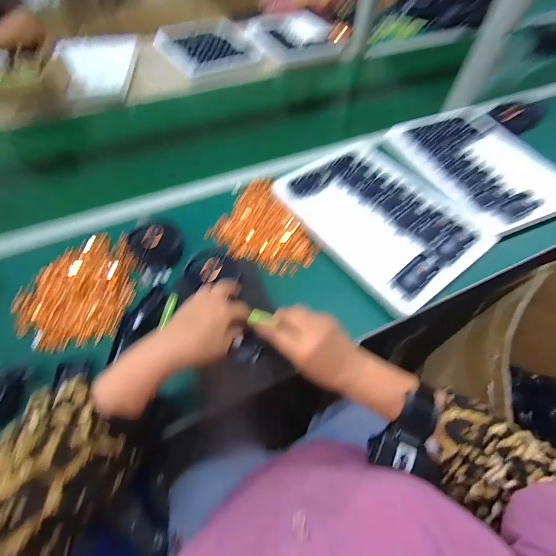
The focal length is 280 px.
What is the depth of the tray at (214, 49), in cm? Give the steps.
Edge pixels: (153, 43), (261, 57)
Physical span ≈ 35.7 cm
Apparent span = √((261 - 153)² + (57 - 43)²) = 109 px
Depth = focal length · physical span / apparent span = 280 · 35.7 / 109 = 91.7 cm
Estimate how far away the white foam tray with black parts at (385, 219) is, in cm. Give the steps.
Edge pixels: (319, 159), (450, 283)
Physical span ≈ 35.1 cm
Apparent span = √((450 - 319)² + (283 - 159)²) = 180 px
Depth = focal length · physical span / apparent span = 280 · 35.1 / 180 = 54.6 cm
